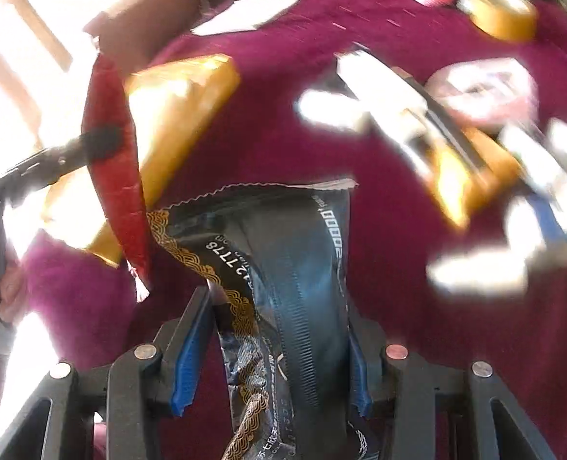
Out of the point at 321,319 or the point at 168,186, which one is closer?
the point at 321,319

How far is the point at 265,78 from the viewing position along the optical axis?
36.7cm

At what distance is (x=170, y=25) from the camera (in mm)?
1283

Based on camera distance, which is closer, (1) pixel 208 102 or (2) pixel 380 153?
(2) pixel 380 153

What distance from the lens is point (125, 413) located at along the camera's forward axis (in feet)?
0.169

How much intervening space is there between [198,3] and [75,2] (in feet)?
5.091

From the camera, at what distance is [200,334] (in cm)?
9.0

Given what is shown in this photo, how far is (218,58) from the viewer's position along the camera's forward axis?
1.195 feet

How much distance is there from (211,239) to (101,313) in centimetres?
24.8

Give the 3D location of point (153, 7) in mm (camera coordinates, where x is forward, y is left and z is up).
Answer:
(1151, 680, 1189)

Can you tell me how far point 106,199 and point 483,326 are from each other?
26.5cm

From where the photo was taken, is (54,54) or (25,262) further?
(54,54)

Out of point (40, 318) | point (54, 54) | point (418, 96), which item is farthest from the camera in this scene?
point (54, 54)

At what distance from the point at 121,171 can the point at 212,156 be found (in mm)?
152

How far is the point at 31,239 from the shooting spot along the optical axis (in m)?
0.394

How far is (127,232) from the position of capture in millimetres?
196

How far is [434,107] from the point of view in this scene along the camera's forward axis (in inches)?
8.08

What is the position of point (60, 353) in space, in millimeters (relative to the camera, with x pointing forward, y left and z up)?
(247, 250, -144)

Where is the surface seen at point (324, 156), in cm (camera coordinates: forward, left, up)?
(26.6, -3.8, 6.7)

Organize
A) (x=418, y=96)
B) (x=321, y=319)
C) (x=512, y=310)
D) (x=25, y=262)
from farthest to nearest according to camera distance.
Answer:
(x=25, y=262) → (x=418, y=96) → (x=512, y=310) → (x=321, y=319)

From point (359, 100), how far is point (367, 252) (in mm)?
142

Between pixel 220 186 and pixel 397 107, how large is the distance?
0.182 m

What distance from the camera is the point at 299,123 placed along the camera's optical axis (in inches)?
11.79
